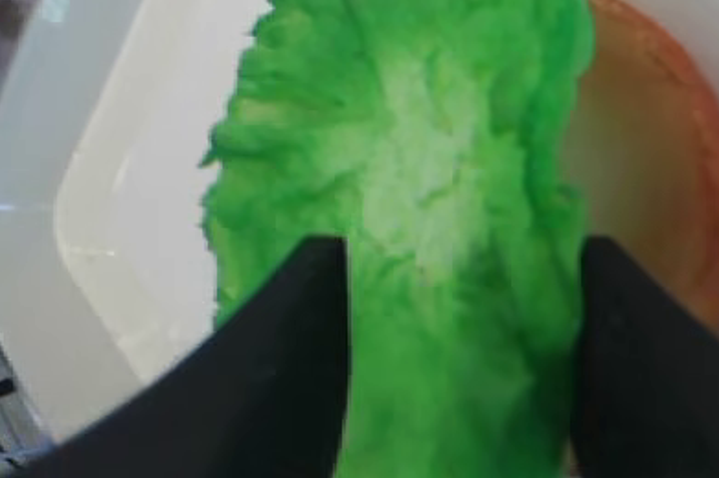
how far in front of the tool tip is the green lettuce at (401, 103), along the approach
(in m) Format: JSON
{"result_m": 0.018}
